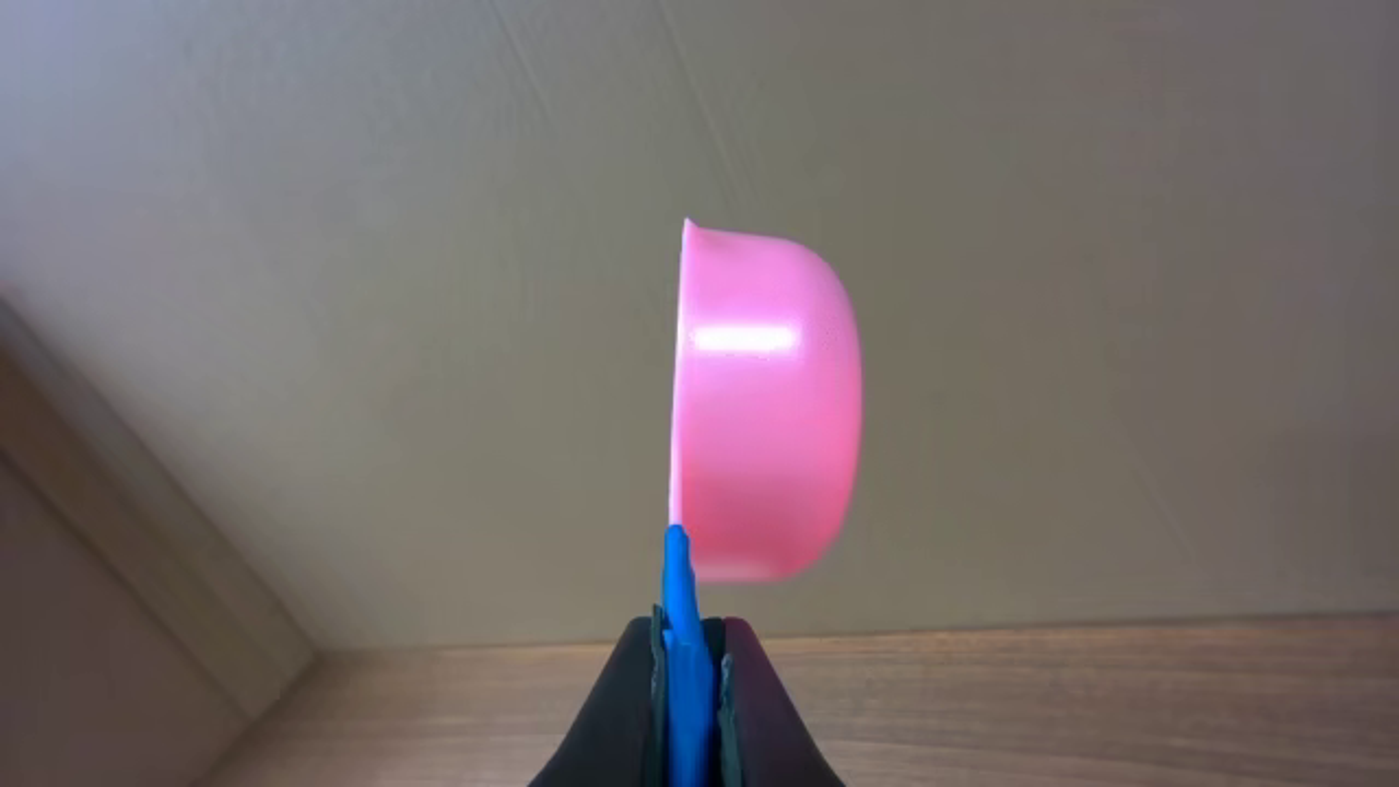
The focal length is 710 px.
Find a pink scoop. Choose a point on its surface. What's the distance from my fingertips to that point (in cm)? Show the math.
Where the fingertips would meet: at (690, 652), depth ≈ 9.5 cm
Pink scoop: at (766, 423), depth ≈ 11.6 cm
Forward = object depth - fingertip depth = 11.6 - 9.5 = 2.1 cm
Right of the fingertips ≈ 1.2 cm
Down from the fingertips ≈ -3.0 cm
Total distance = √(forward² + right² + down²) = √(2.1² + 1.2² + (-3.0)²) = 3.9 cm
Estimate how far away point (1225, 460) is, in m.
0.390
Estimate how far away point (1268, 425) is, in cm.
37.2
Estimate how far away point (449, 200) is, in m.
0.489
